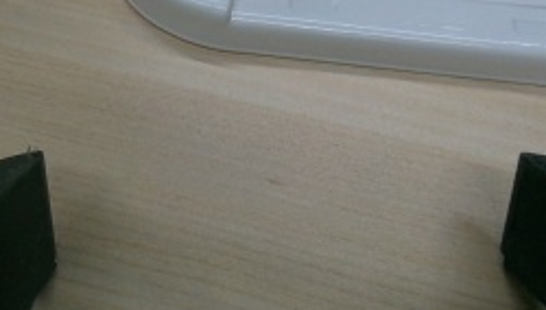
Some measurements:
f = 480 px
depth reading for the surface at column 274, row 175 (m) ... 0.11
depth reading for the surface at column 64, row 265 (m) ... 0.09
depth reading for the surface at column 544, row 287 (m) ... 0.08
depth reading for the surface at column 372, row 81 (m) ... 0.12
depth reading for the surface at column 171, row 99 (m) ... 0.11
